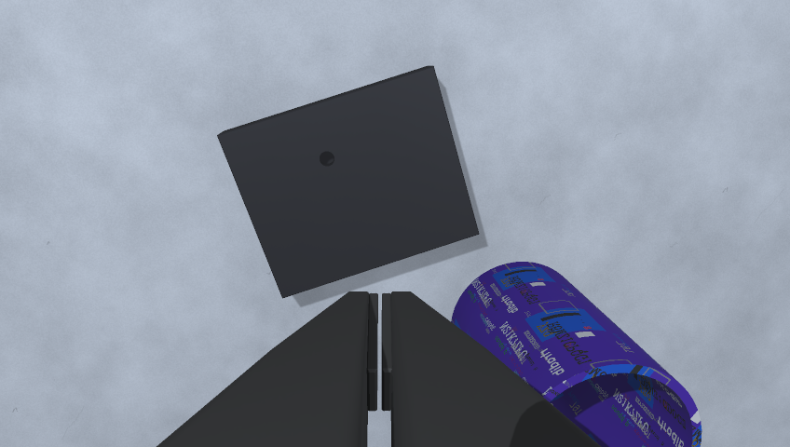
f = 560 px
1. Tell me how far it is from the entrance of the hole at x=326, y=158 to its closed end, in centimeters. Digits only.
0.8
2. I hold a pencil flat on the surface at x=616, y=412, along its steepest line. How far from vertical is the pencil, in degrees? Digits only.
0
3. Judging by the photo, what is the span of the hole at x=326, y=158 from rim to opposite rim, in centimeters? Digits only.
0.8
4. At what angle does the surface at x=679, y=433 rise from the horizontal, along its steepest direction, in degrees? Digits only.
90
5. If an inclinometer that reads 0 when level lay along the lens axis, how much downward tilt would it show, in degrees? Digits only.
73
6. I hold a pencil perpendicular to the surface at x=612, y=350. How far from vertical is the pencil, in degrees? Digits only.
90
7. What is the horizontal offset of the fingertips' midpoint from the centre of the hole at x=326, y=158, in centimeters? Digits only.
1.5
